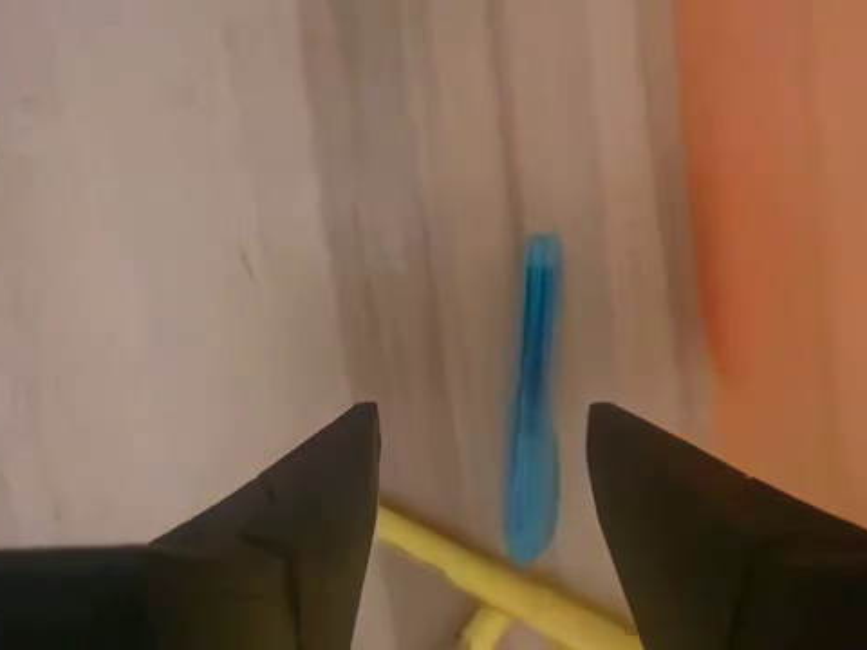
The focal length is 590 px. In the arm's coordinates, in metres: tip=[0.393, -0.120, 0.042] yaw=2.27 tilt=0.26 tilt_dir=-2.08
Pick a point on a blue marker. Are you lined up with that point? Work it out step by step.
Blue marker: at (531, 396)
Where the gripper would land: (487, 371)
Error right in the image ~ 0.012 m
Error up in the image ~ -0.007 m
Image right, in the arm's axes = (cos(yaw), sin(yaw)) = (cos(2.27), sin(2.27)) = (-0.644, 0.765)
Image up, in the arm's axes = (-sin(yaw), cos(yaw)) = (-0.765, -0.644)
Move = error right * image right + error up * image up = 0.012 * (-0.644, 0.765) + (-0.007) * (-0.765, -0.644) = (-0.002, 0.014) m
New position = tip + move = (0.393, -0.120) + (-0.002, 0.014) = (0.391, -0.106) m
Length of the move = sqrt((-0.002)**2 + 0.014**2) = 0.014 m
Lined up (within 0.02 m)? 0.014 < 0.02, so yes
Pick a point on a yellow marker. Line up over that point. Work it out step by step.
Yellow marker: at (492, 582)
Where the gripper would land: (487, 371)
Error right in the image ~ 0.002 m
Error up in the image ~ -0.062 m
Image right, in the arm's axes = (cos(yaw), sin(yaw)) = (cos(2.27), sin(2.27)) = (-0.644, 0.765)
Image up, in the arm's axes = (-sin(yaw), cos(yaw)) = (-0.765, -0.644)
Move = error right * image right + error up * image up = 0.002 * (-0.644, 0.765) + (-0.062) * (-0.765, -0.644) = (0.046, 0.041) m
New position = tip + move = (0.393, -0.120) + (0.046, 0.041) = (0.439, -0.079) m
Length of the move = sqrt(0.046**2 + 0.041**2) = 0.062 m
Lined up before moving (within 0.02 m)? 0.062 >= 0.02, so no
